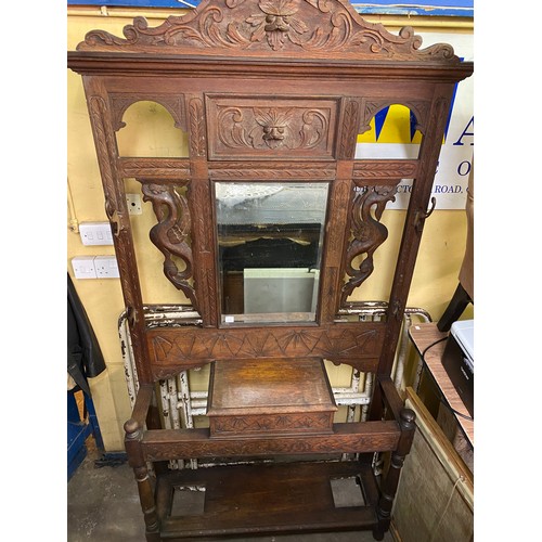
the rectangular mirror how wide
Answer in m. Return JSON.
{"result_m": 0.34}
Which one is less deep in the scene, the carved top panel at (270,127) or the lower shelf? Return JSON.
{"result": "carved top panel"}
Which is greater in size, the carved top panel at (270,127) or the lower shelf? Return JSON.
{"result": "lower shelf"}
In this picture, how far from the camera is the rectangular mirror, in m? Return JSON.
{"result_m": 1.87}
